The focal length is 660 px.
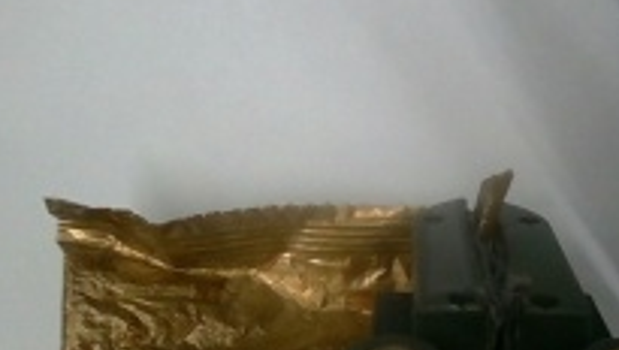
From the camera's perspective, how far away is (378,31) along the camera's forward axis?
0.13 metres

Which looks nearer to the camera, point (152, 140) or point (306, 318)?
point (306, 318)

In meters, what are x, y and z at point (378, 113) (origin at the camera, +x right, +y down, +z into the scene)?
(0.014, -0.012, 0.128)

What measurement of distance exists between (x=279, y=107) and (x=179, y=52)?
0.03 meters

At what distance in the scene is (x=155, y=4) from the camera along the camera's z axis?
149 mm

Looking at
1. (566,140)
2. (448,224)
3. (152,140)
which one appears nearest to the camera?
(448,224)

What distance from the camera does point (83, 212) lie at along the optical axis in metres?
0.10

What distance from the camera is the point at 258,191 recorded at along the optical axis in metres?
0.13

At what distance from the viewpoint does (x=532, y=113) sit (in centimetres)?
12.0

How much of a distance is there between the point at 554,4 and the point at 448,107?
0.099 feet

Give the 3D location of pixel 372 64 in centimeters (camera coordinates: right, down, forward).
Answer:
(1.3, -2.2, 13.2)

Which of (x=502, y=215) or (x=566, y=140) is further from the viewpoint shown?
(x=566, y=140)

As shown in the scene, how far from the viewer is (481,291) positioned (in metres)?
0.08

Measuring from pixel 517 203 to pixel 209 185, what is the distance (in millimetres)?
58

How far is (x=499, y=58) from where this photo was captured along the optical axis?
12.6 cm

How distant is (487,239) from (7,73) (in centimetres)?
11.1

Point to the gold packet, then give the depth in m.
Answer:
[209,321], 0.095 m

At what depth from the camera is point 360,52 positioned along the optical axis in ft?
0.44
